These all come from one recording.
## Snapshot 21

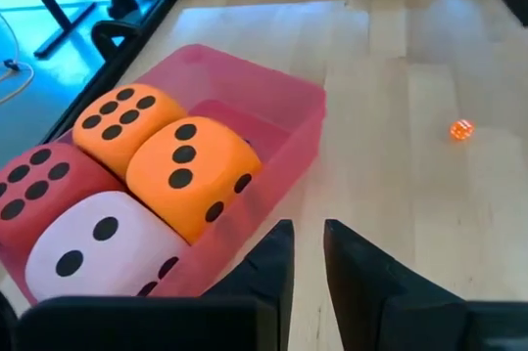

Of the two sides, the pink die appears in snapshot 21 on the left.
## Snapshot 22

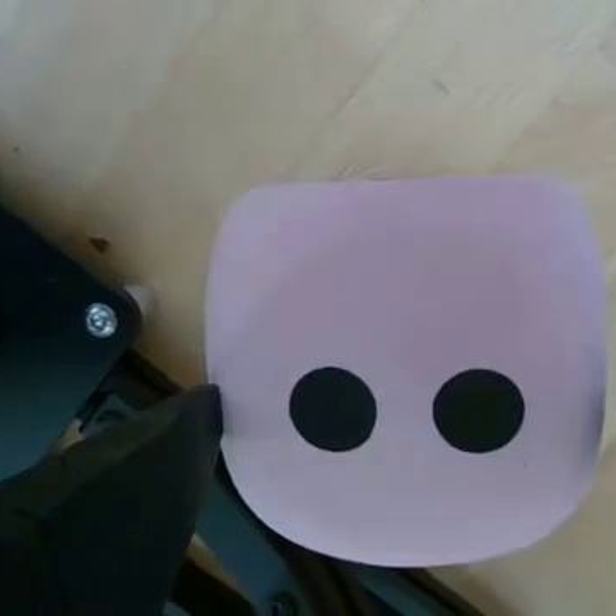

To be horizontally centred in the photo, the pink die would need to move left.
